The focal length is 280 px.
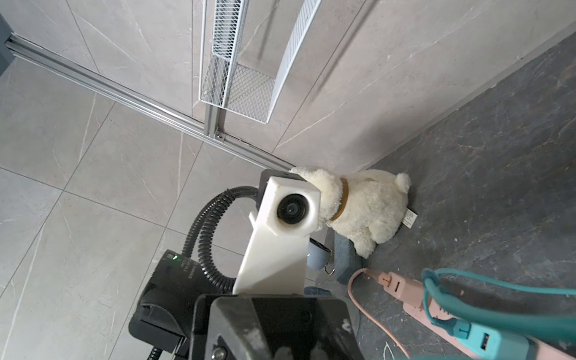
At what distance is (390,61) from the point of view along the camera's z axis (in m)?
0.49

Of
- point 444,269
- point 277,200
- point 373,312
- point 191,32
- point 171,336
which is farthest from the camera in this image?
point 191,32

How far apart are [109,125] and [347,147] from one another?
2.243 feet

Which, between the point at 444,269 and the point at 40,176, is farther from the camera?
the point at 40,176

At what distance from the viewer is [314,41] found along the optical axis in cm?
51.5

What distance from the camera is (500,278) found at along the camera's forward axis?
0.975ft

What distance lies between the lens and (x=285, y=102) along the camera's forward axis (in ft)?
2.23

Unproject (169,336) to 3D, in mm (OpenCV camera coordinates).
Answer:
(-88, 109, 210)

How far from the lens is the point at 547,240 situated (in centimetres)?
26.9

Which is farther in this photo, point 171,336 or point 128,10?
point 128,10

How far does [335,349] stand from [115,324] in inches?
30.61

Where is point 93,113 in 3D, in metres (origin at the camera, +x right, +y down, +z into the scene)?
(-0.553, -0.174, 0.869)

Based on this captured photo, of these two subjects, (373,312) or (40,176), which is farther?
(40,176)

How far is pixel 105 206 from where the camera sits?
80.2cm

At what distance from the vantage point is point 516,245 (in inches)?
11.61

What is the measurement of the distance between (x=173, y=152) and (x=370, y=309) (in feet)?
2.27

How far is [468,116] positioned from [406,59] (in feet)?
0.43

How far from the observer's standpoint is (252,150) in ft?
2.98

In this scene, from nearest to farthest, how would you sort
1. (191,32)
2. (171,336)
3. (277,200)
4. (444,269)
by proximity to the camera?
(277,200) → (171,336) → (444,269) → (191,32)

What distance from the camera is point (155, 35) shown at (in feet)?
2.13

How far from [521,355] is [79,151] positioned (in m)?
1.00

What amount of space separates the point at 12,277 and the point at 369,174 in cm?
86.2

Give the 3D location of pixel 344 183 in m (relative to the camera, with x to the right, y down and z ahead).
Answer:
(0.100, 0.007, 0.496)
